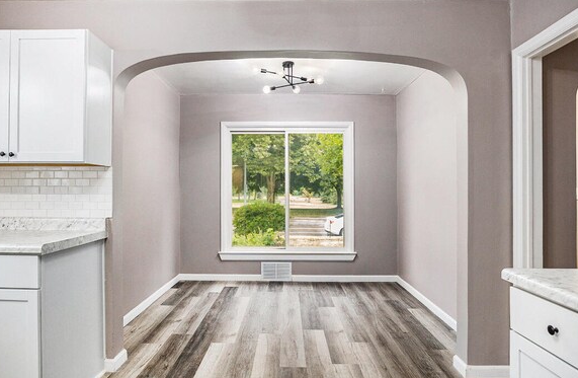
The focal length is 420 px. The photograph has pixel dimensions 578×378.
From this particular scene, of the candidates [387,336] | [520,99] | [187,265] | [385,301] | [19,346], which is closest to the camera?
[19,346]

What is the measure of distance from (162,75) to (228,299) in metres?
2.53

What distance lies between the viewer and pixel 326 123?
5474mm

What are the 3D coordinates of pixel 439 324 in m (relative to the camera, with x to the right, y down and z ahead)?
(1.35, 1.22, 3.78)

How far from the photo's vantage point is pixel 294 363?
289 centimetres

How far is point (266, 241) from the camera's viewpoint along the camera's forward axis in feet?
18.4

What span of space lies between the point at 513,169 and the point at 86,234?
268 centimetres

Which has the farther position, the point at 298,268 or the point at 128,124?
the point at 298,268

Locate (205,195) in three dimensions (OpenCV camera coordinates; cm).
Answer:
(-109, 8, 547)

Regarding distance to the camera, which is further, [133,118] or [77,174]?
[133,118]

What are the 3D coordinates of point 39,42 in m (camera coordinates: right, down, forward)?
(-1.46, -0.86, 2.45)

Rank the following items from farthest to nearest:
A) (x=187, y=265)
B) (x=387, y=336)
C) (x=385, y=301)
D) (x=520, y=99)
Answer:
(x=187, y=265)
(x=385, y=301)
(x=387, y=336)
(x=520, y=99)

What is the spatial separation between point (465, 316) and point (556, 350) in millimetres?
1476

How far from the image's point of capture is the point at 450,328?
3.65 metres

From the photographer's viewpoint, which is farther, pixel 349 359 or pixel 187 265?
pixel 187 265

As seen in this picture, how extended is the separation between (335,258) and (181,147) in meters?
2.47

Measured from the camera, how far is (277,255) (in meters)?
5.45

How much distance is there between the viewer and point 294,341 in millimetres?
3311

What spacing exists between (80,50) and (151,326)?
2323mm

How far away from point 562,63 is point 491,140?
0.64m

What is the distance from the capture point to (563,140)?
2.69 m

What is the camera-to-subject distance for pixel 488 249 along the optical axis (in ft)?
8.97

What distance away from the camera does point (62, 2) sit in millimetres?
2722
